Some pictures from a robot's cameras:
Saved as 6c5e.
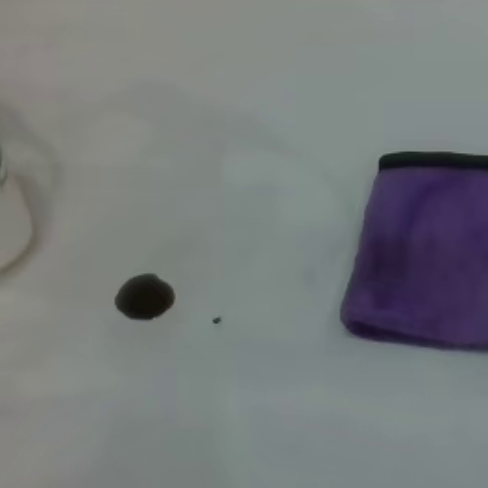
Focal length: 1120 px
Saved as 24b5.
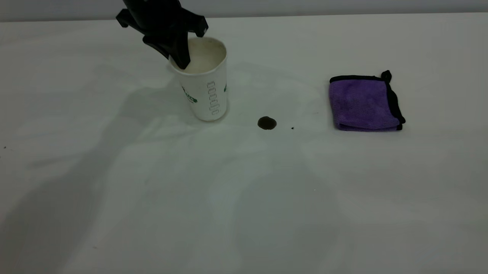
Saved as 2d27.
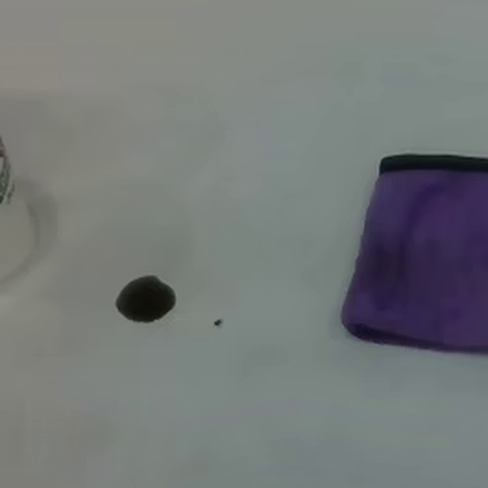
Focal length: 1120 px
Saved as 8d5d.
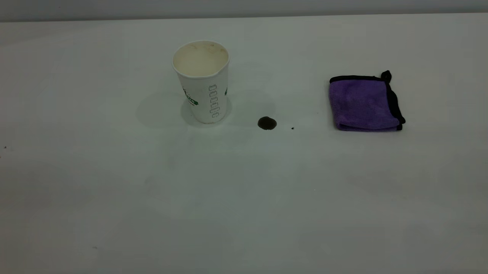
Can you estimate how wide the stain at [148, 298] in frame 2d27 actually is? 0.028 m.
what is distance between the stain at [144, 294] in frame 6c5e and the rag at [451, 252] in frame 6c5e 0.166 m.
